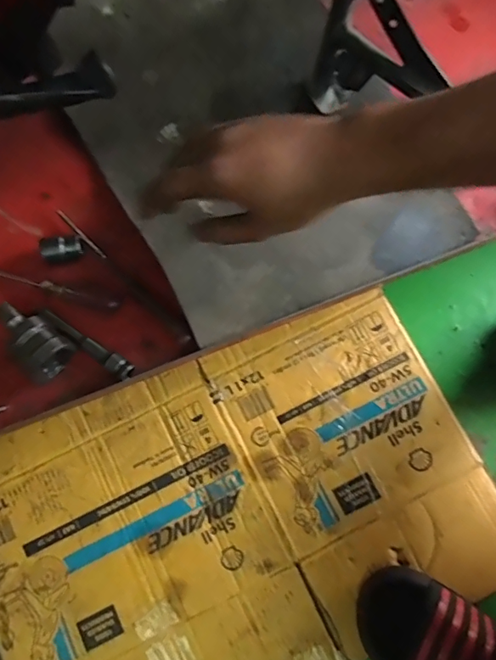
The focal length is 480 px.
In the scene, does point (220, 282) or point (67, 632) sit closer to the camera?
point (220, 282)

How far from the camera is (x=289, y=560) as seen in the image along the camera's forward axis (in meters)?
0.549

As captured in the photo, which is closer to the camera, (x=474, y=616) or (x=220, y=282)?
(x=220, y=282)

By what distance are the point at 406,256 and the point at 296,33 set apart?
290 mm

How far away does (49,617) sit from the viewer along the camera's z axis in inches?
21.00

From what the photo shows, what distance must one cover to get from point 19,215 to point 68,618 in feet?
1.517

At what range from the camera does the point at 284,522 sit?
560mm

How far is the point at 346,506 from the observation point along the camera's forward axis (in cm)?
56.7

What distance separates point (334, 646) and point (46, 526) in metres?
0.363

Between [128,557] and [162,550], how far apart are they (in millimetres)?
41

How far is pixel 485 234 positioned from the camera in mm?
505

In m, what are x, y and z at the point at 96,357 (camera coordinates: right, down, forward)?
(-0.150, 0.028, 0.465)

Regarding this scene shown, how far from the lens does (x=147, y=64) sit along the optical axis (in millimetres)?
556

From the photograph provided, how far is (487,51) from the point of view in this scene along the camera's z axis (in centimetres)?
56.3

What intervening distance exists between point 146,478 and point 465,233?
17.93 inches

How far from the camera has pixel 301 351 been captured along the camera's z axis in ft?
1.991

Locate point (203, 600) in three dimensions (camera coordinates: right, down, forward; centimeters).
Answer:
(-5.2, 31.5, 54.0)

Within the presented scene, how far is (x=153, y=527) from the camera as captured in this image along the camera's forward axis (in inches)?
22.03

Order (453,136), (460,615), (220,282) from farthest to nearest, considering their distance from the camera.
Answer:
(460,615), (220,282), (453,136)

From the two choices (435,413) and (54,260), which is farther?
(435,413)

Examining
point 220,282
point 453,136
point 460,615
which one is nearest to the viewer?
point 453,136

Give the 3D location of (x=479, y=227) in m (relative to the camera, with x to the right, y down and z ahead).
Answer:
(0.240, -0.106, 0.508)

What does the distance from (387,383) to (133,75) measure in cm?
47.4
